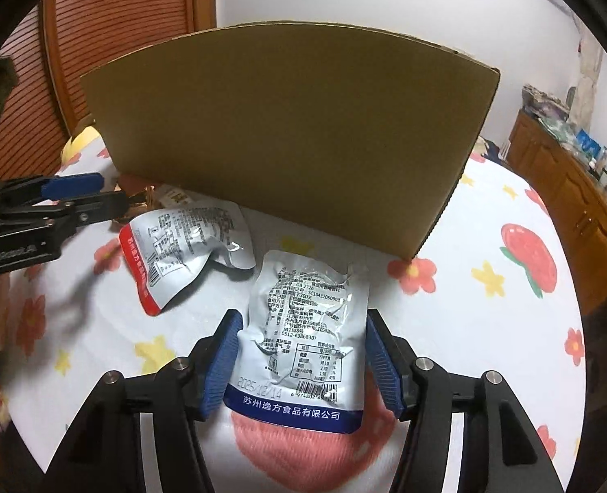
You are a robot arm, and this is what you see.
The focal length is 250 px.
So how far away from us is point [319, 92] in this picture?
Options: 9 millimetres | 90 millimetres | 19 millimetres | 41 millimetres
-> 90 millimetres
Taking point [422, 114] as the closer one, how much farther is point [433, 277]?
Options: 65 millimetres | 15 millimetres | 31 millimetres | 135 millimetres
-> 65 millimetres
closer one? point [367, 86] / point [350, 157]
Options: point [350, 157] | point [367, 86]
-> point [367, 86]
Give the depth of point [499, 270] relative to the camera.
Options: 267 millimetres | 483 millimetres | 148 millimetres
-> 148 millimetres
